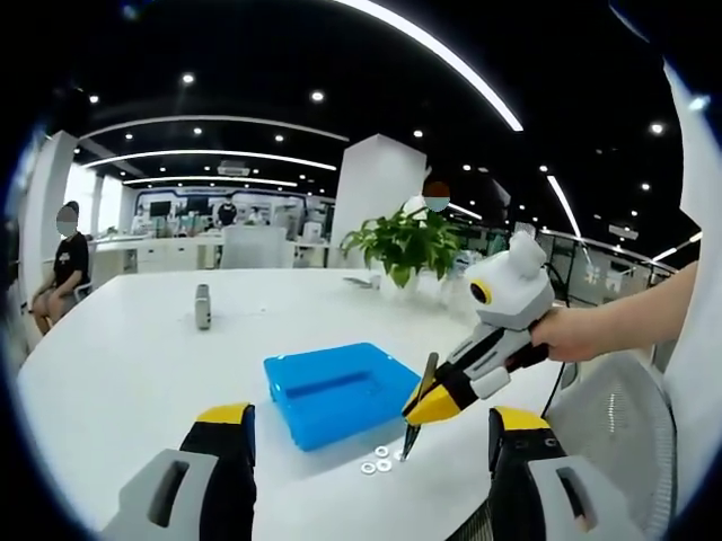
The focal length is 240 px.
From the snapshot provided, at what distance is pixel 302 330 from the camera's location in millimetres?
487

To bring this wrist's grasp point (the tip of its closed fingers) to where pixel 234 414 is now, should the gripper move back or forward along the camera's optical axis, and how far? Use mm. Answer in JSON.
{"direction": "back", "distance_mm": 32}

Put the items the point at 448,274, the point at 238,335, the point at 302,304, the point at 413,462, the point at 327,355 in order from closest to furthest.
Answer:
1. the point at 413,462
2. the point at 327,355
3. the point at 238,335
4. the point at 302,304
5. the point at 448,274

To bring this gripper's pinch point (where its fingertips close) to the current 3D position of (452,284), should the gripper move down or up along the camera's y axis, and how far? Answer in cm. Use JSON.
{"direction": "up", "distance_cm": 8.6}

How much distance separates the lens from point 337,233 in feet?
10.643

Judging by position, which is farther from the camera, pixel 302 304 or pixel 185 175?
pixel 185 175

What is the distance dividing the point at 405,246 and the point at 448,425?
1.740 ft

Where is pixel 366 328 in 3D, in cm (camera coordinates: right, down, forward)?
(-2.0, 8.2, 55.4)

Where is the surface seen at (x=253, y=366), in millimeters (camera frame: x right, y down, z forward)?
(-191, 115, 328)

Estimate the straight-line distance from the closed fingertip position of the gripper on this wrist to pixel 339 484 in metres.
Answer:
0.136

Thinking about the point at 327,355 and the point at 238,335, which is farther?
the point at 238,335

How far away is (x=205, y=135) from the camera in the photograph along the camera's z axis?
2.536 m

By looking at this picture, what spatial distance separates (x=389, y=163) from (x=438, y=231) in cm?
243.8

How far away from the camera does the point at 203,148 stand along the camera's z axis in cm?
275.6

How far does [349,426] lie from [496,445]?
7.27 inches

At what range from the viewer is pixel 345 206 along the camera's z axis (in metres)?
3.088

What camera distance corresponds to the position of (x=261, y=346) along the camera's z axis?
392 millimetres

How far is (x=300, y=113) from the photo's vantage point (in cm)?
235.5

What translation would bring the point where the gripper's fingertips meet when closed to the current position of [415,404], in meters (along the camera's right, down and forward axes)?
(0.035, 0.047, 0.092)

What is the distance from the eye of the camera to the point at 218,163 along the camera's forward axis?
3534 millimetres

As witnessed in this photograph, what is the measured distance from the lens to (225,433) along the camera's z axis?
68 mm

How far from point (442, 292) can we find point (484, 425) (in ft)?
1.850

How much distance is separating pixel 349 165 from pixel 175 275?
2.938 meters

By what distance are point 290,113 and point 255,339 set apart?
10.736 feet

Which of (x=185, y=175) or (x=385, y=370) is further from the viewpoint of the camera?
(x=185, y=175)

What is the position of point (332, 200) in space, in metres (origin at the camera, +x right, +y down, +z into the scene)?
(-0.921, -2.030, 4.821)

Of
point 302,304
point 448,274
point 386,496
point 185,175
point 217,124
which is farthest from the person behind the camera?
point 185,175
